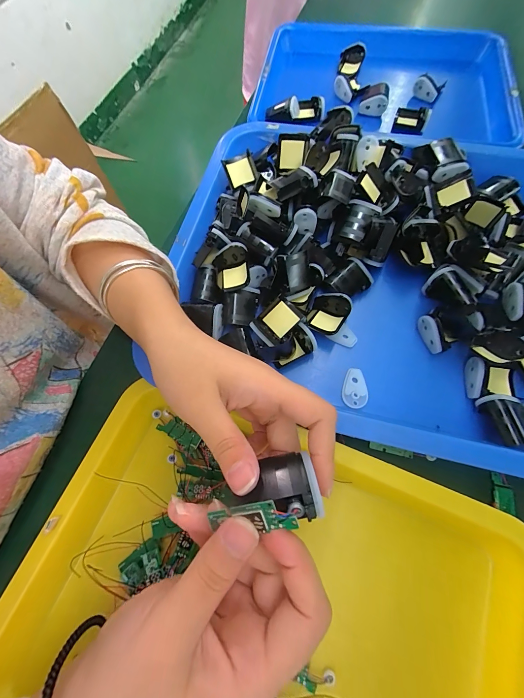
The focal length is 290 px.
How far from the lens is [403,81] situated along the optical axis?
0.458m

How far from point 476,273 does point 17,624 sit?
0.440 m

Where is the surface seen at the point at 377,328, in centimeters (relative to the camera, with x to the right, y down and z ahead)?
(12.0, -2.1, 30.1)

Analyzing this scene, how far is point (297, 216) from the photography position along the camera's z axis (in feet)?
0.922

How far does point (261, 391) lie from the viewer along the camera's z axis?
152 mm

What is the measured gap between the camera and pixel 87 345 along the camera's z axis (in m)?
0.306

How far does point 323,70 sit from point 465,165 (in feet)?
1.139

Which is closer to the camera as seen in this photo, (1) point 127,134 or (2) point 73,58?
(2) point 73,58

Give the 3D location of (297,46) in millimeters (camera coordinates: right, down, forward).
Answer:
(56, -484, 465)

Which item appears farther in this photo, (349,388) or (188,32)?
(188,32)

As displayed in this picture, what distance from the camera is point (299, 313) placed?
267 mm

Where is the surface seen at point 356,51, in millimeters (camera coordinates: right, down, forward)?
(141, -441, 431)

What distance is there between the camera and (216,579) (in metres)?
0.116

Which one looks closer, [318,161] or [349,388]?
[349,388]

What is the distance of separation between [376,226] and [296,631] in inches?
11.58

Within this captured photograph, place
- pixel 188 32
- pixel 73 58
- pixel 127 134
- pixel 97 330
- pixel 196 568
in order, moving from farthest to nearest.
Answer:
pixel 188 32 > pixel 127 134 > pixel 73 58 > pixel 97 330 > pixel 196 568

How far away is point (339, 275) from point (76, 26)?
1.965 metres

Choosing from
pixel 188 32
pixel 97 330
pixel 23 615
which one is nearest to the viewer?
pixel 23 615

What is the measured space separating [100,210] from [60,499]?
0.233 meters

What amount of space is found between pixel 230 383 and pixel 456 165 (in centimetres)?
31.8

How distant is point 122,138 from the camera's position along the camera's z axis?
5.537 feet

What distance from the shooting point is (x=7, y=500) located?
0.204 m

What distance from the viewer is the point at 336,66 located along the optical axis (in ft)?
1.507
